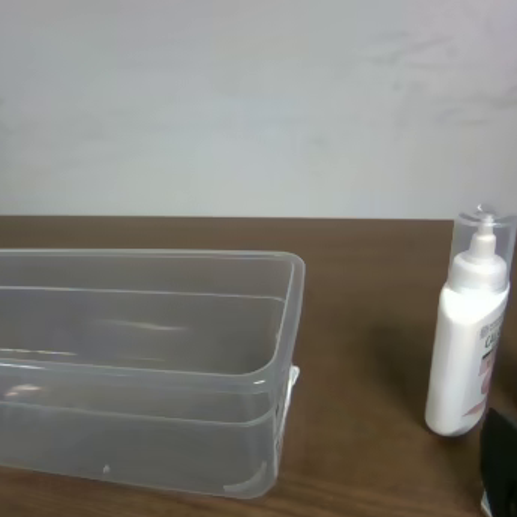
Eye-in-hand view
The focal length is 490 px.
With the camera's rightward direction counted as positive, is the sideways correction the gripper needs to line up with the white bottle located at x=474, y=294 negative or positive? Answer in JSON.
=> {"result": "positive"}
Hit the white bottle located at x=474, y=294 sideways toward the farthest side edge of the frame. Which way is that, left or right? Answer in JSON.
=> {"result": "left"}
